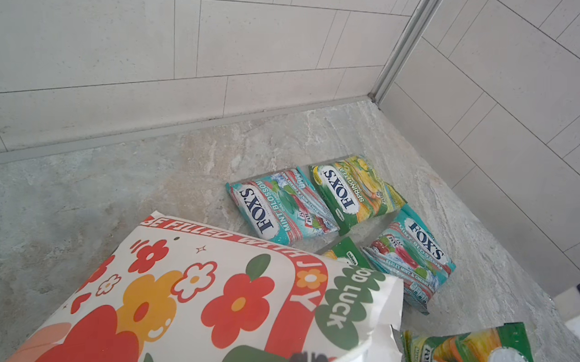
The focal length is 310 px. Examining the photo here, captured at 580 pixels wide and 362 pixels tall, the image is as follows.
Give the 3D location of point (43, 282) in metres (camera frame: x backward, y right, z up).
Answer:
(-0.355, -0.277, -0.107)

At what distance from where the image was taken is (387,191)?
0.617 meters

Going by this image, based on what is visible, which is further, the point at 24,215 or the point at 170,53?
the point at 170,53

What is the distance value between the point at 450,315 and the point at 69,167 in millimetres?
620

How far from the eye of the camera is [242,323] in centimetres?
13.4

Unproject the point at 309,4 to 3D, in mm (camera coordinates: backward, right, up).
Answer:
(-559, 37, 294)

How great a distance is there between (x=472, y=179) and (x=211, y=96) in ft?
2.072

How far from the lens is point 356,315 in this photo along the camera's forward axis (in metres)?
0.122

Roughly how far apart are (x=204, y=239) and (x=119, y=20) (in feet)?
1.185

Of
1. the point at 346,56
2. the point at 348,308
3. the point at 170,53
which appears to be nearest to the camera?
the point at 348,308

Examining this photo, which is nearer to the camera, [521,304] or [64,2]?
[64,2]

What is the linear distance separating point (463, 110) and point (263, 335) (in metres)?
0.759

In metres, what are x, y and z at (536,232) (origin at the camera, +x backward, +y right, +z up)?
(-0.646, 0.544, -0.107)

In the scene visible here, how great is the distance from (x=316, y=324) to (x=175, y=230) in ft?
0.433

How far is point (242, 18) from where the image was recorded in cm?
51.0

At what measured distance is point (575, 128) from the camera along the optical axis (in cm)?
56.0

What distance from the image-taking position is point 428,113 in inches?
31.02

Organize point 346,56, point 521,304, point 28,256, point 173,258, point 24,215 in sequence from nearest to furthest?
point 173,258 → point 28,256 → point 24,215 → point 521,304 → point 346,56

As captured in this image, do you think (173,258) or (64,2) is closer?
(173,258)

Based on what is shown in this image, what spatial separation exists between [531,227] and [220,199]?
670 mm

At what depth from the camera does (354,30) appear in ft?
2.175

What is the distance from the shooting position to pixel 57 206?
1.353ft

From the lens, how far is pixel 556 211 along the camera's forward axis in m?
0.608
